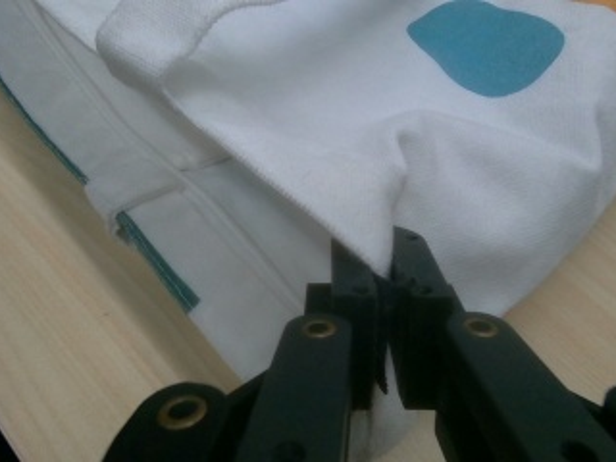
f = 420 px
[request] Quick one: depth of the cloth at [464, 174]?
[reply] 15.1 centimeters
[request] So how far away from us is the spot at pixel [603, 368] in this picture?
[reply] 16.6 centimeters
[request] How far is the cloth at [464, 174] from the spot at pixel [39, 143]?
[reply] 17.8 centimeters
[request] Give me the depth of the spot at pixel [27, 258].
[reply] 15.8 centimeters
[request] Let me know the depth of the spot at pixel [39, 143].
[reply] 18.7 centimeters
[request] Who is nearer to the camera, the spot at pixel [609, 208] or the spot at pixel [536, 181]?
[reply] the spot at pixel [536, 181]
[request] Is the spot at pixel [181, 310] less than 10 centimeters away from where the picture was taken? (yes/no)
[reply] no
